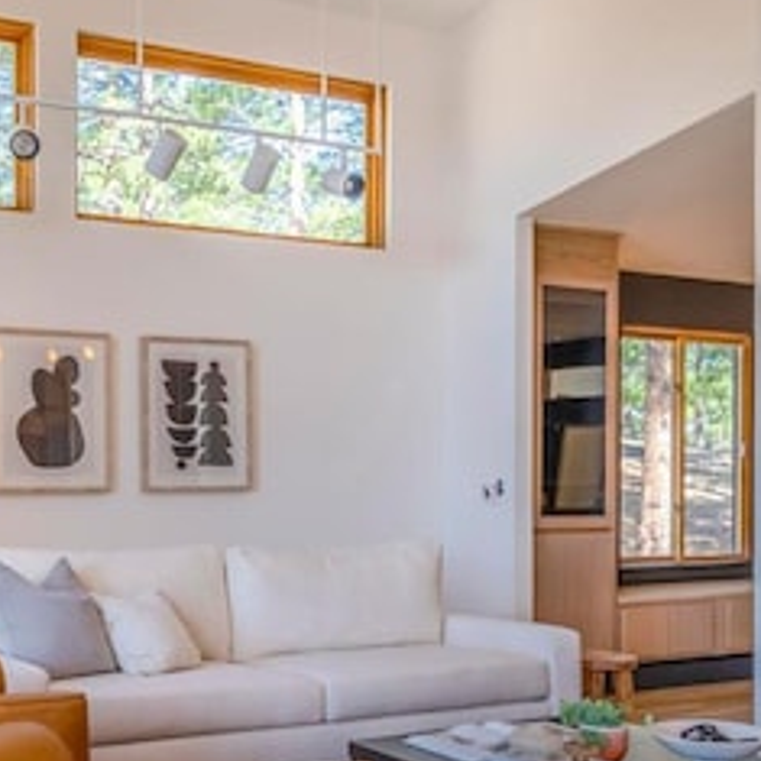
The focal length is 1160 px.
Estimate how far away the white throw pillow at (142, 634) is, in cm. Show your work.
Edge pixels: (96, 597), (201, 662)
Physical span ≈ 45.0 cm
Span in the image = √((201 − 96)² + (662 − 597)²) = 123 px
Depth = focal length × physical span ÷ span in the image = 1160 × 45.0 ÷ 123 = 424.4 cm
